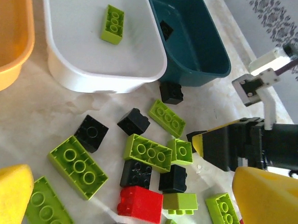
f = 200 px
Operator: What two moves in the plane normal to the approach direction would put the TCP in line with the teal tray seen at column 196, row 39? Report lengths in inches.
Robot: right: 5.5 inches, up: 0.1 inches
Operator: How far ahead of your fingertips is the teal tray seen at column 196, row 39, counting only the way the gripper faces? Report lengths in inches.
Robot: 15.5 inches
